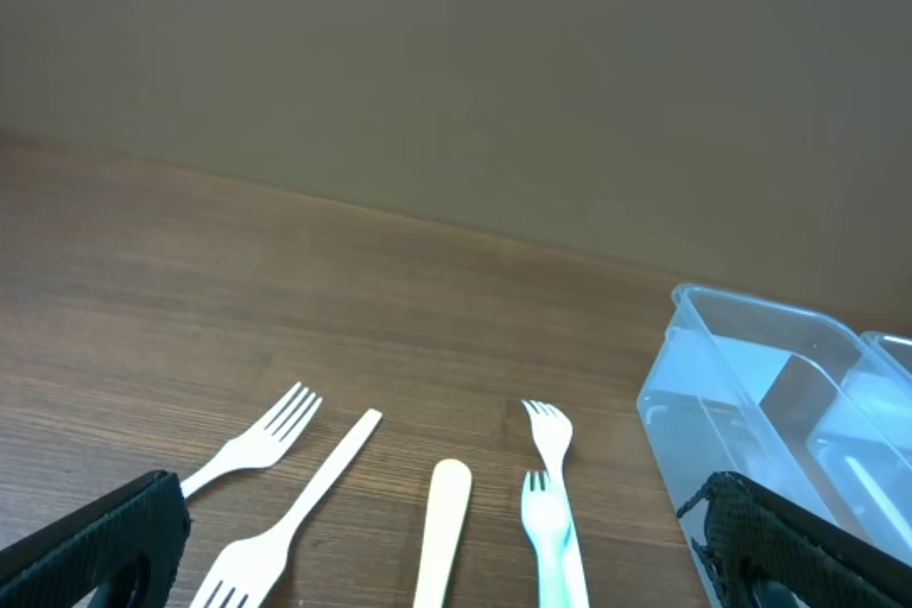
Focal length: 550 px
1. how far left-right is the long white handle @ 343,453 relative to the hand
Left 6.0 centimeters.
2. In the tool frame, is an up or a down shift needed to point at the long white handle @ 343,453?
Down.
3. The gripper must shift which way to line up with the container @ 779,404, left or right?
Right.
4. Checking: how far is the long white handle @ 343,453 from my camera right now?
Approx. 31.3 centimeters.
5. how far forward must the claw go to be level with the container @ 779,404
Approx. 26.9 centimeters.
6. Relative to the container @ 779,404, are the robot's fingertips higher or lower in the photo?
Lower.
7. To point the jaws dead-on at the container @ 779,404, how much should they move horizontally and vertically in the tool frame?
Right 25.2 centimeters; down 17.8 centimeters.
